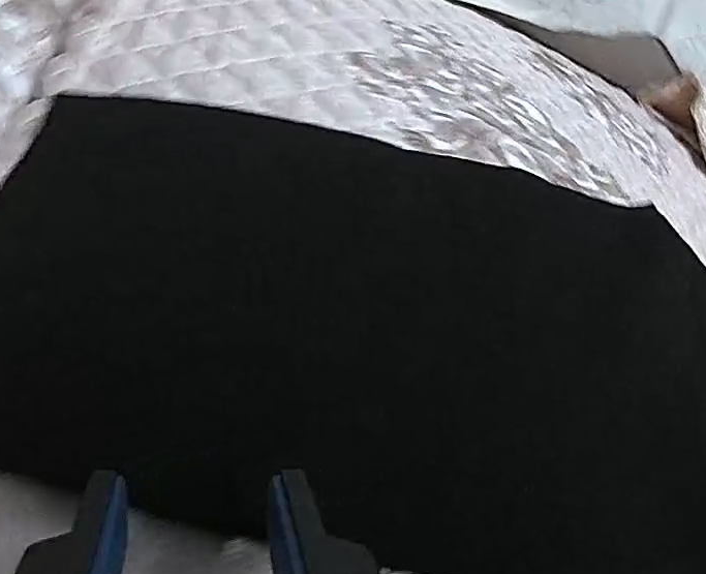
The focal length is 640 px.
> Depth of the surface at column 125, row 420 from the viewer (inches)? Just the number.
5.6
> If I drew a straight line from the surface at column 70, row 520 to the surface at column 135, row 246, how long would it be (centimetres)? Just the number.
8.7
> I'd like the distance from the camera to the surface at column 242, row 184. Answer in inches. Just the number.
8.5
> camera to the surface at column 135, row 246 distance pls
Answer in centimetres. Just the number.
18.1
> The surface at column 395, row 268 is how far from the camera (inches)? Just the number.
8.6
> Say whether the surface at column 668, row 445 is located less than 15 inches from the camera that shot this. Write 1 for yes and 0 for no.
1
